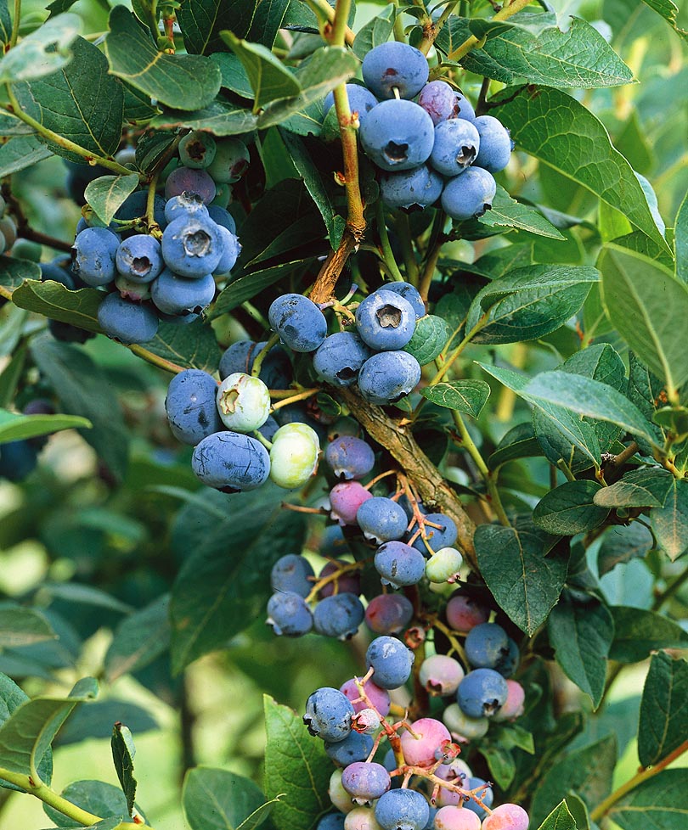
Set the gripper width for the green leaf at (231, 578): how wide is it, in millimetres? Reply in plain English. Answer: The width across the green leaf at (231, 578) works out to 33 millimetres.
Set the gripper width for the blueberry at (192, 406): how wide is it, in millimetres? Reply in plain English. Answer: The width across the blueberry at (192, 406) works out to 11 millimetres.
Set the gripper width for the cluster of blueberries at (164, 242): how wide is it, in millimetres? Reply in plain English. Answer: The width across the cluster of blueberries at (164, 242) works out to 36 millimetres.
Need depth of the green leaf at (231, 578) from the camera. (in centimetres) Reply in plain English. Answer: The green leaf at (231, 578) sits 37.4 centimetres from the camera.
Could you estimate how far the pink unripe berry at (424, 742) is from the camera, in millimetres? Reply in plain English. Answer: Along the camera's viewing axis, the pink unripe berry at (424, 742) is 274 millimetres out.
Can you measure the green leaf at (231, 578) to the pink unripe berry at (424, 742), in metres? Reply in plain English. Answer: The distance separating the green leaf at (231, 578) and the pink unripe berry at (424, 742) is roughly 0.113 metres.
